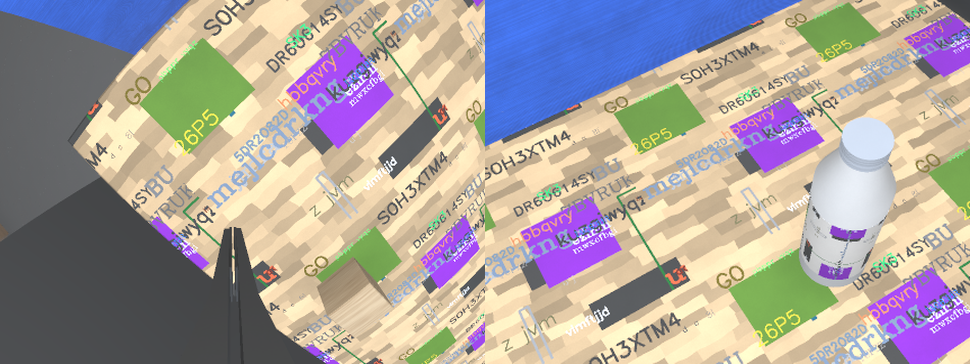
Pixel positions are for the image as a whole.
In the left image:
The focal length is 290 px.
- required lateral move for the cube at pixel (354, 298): right
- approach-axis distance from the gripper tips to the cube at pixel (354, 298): 0.04 m
